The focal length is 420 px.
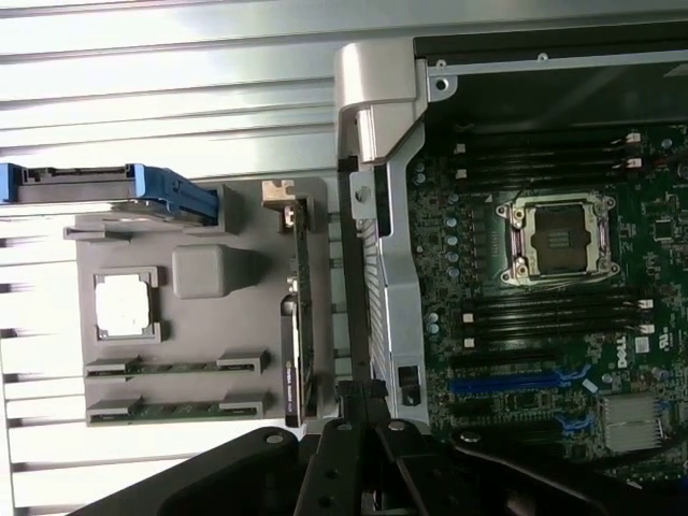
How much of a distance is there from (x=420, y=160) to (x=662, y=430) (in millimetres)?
305

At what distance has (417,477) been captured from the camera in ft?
0.27

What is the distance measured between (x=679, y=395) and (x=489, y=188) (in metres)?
0.24

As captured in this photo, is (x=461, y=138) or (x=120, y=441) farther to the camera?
(x=120, y=441)

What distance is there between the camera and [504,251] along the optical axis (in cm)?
35.1

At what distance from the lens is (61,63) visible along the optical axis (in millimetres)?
367

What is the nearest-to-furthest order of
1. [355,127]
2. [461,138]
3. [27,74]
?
[355,127]
[461,138]
[27,74]

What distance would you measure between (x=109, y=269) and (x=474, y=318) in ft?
0.99

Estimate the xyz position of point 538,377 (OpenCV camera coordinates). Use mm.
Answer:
(164, 96, 353)

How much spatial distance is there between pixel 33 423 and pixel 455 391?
37.0 centimetres

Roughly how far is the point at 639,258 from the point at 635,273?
0.01 meters

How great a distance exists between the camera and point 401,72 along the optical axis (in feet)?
0.66

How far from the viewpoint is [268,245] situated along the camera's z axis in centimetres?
36.0

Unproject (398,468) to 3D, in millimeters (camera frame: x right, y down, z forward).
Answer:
(12, 43, 88)

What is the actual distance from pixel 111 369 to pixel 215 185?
17.2cm

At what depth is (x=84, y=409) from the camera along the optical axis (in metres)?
0.37

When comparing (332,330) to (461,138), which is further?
(332,330)

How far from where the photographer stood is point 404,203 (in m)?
0.22

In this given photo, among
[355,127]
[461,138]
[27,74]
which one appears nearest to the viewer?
[355,127]

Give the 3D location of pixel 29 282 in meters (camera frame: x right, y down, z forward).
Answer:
(-0.276, 0.017, 0.368)

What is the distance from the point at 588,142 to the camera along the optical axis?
0.35m

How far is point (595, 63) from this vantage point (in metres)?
0.21
